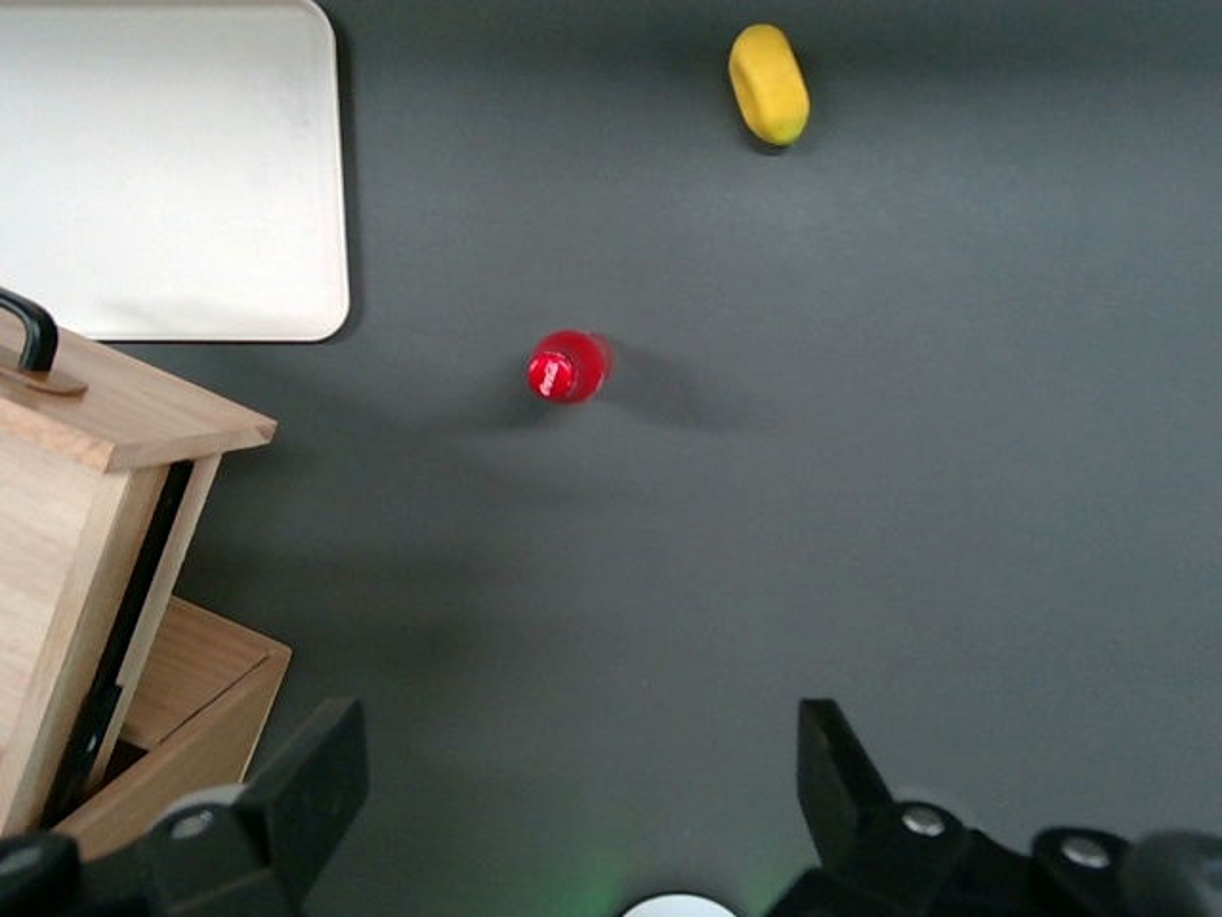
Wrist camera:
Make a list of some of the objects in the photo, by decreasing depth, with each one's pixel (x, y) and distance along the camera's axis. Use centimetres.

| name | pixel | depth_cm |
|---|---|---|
| white tray | [170, 169] | 59.6 |
| wooden cabinet | [209, 684] | 59.1 |
| yellow mango | [770, 88] | 52.4 |
| red bottle | [568, 367] | 44.3 |
| wooden cabinet | [109, 461] | 33.6 |

